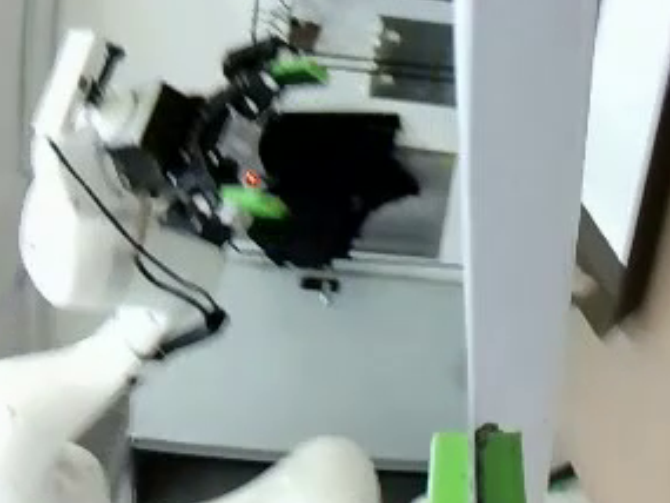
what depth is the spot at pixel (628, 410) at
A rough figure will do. About 63 cm from the camera.
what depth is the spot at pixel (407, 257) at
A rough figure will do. About 502 cm from the camera.
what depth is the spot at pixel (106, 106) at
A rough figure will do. About 59 cm from the camera.
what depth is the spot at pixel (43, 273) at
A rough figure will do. About 68 cm from the camera.
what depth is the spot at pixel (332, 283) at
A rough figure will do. About 498 cm from the camera.
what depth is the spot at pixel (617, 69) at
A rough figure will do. About 71 cm from the camera.
